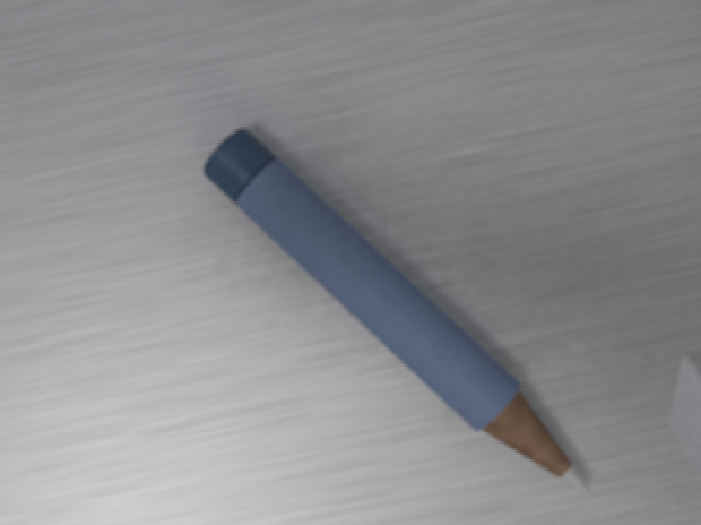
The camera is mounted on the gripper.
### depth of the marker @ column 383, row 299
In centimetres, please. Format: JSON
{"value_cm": 30.8}

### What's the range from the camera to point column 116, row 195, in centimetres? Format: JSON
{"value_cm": 32.9}

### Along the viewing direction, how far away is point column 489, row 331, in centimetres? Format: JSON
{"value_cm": 32.7}

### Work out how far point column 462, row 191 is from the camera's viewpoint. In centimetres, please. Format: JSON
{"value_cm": 32.9}

